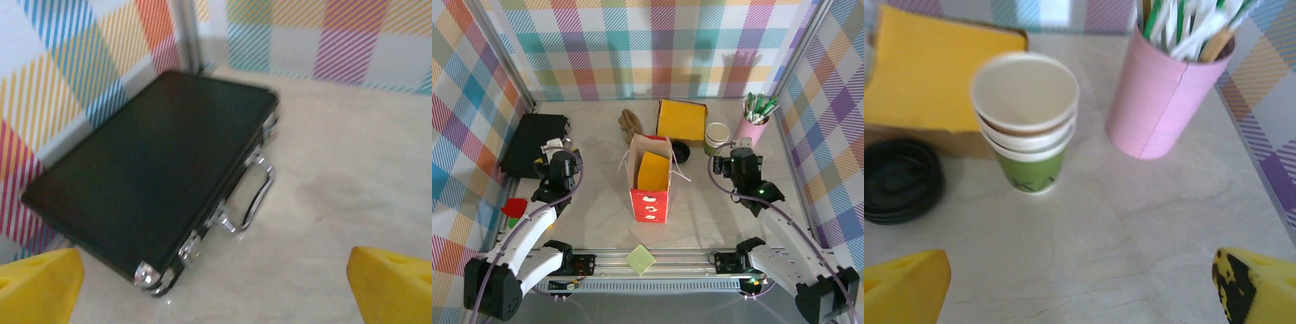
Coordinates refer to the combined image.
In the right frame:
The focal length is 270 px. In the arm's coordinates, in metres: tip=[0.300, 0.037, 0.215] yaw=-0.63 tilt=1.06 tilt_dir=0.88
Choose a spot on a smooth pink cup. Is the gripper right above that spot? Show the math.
Smooth pink cup: at (1161, 101)
Where the gripper would land: (1058, 313)
Gap right in the image ≈ 0.097 m
Gap up in the image ≈ 0.185 m
Image right, in the arm's axes = (cos(yaw), sin(yaw)) = (cos(-0.63), sin(-0.63)) = (0.808, -0.589)
Image up, in the arm's axes = (-sin(yaw), cos(yaw)) = (0.589, 0.808)
Move = gap right × image right + gap up × image up = 0.097 × (0.808, -0.589) + 0.185 × (0.589, 0.808) = (0.187, 0.092) m
New position = tip + move = (0.300, 0.037) + (0.187, 0.092) = (0.487, 0.129) m
Distance to move = √(0.187² + 0.092²) = 0.208 m
Lined up (within 0.02 m)? 0.208 ≥ 0.02, so no
